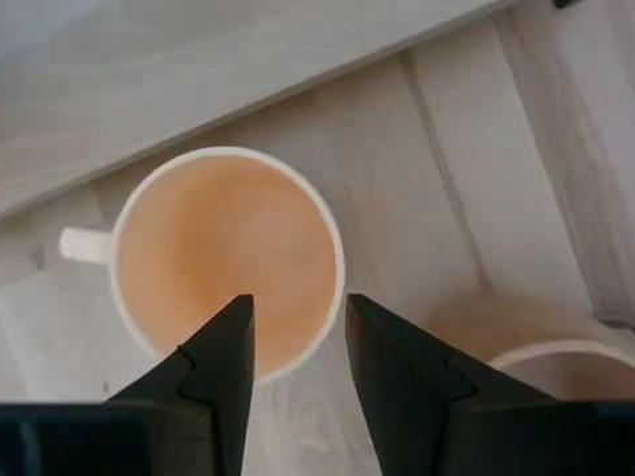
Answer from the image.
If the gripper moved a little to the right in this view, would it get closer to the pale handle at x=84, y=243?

no

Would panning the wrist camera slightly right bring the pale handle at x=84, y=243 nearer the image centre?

no

